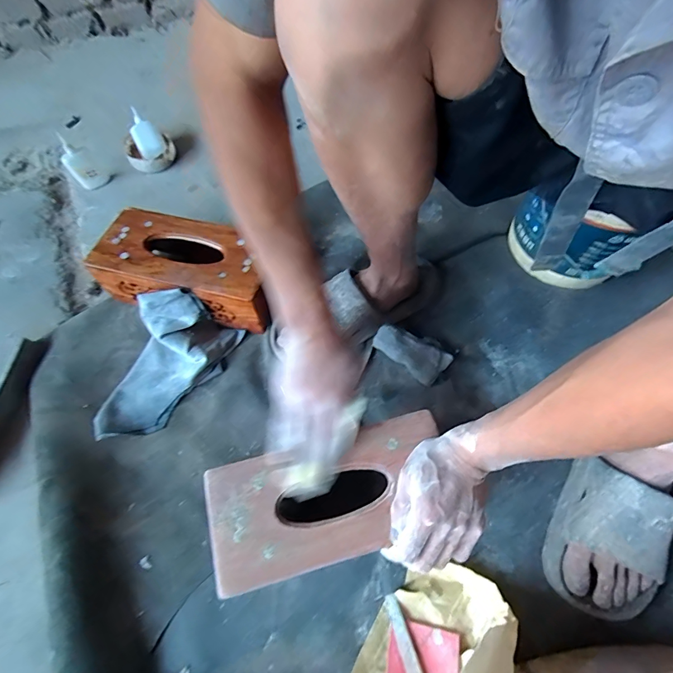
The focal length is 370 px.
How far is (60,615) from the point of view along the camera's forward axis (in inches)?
16.13

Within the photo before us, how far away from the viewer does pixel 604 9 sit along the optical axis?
19.8 centimetres

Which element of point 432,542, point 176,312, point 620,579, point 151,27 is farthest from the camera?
point 151,27

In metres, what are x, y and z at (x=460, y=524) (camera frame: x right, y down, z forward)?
(0.120, 0.182, 0.361)

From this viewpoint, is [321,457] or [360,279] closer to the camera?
[321,457]

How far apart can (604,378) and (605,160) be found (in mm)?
137

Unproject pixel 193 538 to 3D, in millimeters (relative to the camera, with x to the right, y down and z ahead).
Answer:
(-179, 252, 466)

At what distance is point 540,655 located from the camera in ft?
1.29

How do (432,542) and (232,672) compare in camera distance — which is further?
(232,672)

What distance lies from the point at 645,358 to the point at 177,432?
0.52 metres

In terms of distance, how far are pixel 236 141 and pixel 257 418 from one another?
35.0 cm

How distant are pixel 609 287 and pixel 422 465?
1.513 feet

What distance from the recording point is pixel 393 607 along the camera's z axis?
0.43 m

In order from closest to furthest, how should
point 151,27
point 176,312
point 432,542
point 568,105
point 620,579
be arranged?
1. point 568,105
2. point 432,542
3. point 620,579
4. point 176,312
5. point 151,27

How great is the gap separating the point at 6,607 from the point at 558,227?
2.541 ft

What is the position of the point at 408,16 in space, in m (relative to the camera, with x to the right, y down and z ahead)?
(0.035, -0.157, 0.183)

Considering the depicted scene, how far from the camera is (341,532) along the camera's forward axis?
1.256 ft

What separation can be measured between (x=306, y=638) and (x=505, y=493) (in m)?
0.29

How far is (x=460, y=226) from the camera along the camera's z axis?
0.64m

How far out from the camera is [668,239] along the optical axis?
32.8cm

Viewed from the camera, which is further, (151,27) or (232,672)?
(151,27)

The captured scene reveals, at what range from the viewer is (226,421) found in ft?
1.71

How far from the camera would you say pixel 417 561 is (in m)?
0.36
